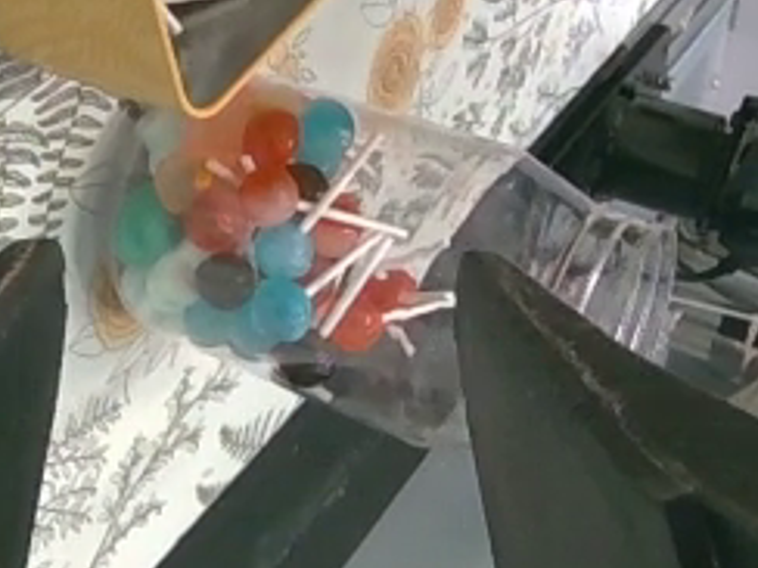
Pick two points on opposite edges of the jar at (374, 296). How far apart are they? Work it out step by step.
Real size ~ 7.0 cm
Opposite edges: (335, 407), (434, 129)
Size in pixels = sqrt((434 - 335)**2 + (407 - 129)**2) = 295 px
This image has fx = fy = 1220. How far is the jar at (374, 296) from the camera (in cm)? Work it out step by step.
Depth = focal length * real size / size in pixels = 1220 * 7.0 / 295 = 28.9 cm
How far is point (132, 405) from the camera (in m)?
0.347
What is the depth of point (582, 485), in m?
0.091
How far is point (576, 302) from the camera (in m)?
0.250
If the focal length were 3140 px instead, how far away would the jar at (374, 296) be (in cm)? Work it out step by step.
Depth = focal length * real size / size in pixels = 3140 * 7.0 / 295 = 74.5 cm
